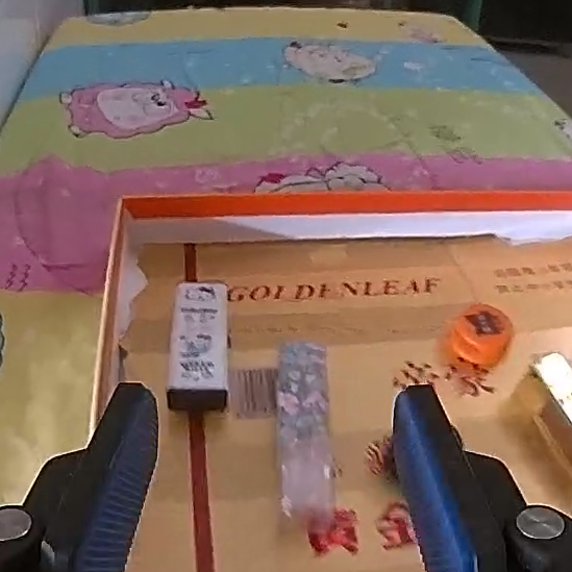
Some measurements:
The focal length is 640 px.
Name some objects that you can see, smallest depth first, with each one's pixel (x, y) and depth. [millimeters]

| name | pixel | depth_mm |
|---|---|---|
| white and black eraser | [198, 350] | 269 |
| orange round cap | [481, 334] | 289 |

